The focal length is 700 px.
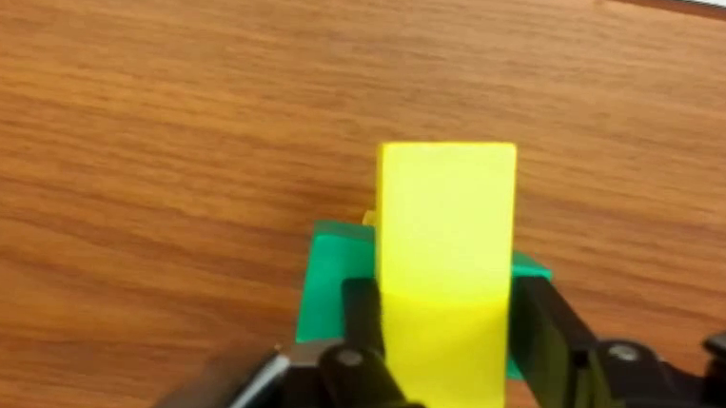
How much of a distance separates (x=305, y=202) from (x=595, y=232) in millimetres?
98

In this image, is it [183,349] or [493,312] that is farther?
[183,349]

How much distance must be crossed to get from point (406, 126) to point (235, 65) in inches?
2.29

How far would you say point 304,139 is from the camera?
0.745 ft

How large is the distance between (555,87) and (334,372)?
0.483 ft

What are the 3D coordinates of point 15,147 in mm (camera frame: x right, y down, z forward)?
(-111, -18, 221)

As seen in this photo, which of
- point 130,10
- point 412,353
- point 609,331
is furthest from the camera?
point 609,331

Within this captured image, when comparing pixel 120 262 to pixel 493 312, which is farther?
pixel 120 262

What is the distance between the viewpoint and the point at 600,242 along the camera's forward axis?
0.238m

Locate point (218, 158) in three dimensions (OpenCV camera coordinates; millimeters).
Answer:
(-47, -15, 226)

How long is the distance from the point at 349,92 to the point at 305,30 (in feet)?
0.078

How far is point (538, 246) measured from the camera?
0.776 feet

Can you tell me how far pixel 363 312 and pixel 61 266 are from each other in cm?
12.7

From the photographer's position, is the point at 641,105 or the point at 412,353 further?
the point at 641,105

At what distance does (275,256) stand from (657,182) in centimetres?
13.0

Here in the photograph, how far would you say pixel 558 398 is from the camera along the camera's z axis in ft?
0.469

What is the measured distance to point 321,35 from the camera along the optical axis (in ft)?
0.739

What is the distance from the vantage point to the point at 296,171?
0.228 m

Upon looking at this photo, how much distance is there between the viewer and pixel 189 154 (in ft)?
0.738

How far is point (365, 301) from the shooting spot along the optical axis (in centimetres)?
15.1

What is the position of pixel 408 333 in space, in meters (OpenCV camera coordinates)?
(0.011, 0.030, 0.160)

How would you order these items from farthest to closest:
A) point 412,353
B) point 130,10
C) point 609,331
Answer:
point 609,331 > point 130,10 > point 412,353

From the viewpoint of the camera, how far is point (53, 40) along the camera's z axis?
21.9cm
